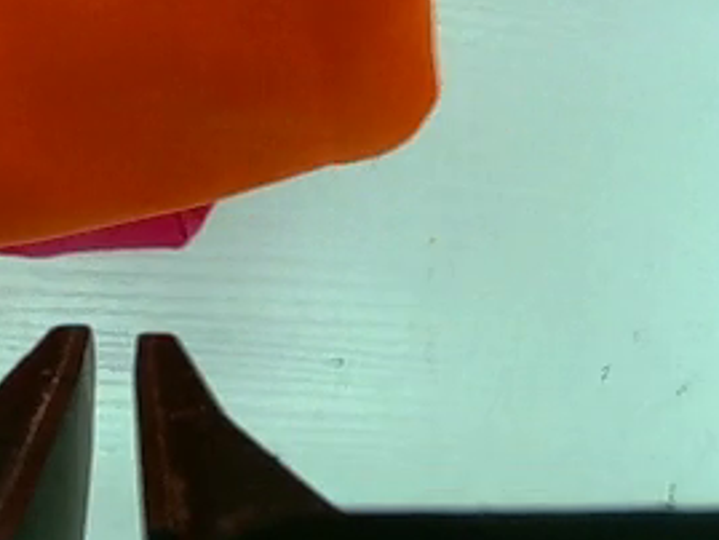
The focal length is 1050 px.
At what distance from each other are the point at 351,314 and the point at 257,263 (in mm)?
28

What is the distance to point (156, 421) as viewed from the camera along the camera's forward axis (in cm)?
10.6

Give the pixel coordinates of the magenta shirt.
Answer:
[110,236]

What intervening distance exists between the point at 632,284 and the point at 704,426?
0.151 feet

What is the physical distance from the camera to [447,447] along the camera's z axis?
11.32 inches

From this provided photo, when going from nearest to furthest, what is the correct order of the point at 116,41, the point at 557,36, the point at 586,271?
the point at 116,41, the point at 557,36, the point at 586,271

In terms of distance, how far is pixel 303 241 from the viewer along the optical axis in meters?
0.262

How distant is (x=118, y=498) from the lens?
0.279 m

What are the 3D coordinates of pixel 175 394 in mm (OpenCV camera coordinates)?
(-20, 14, 114)

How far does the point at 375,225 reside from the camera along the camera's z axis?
0.866 ft

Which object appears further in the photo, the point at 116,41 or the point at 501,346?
the point at 501,346

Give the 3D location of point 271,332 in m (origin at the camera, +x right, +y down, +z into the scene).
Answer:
(-0.023, 0.016, 0.269)

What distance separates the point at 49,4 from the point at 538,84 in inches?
5.57

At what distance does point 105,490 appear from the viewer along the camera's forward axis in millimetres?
277

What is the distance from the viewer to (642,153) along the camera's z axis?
268 mm

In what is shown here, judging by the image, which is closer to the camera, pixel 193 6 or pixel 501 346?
pixel 193 6

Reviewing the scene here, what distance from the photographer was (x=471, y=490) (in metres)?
0.293

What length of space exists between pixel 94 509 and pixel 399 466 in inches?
3.25
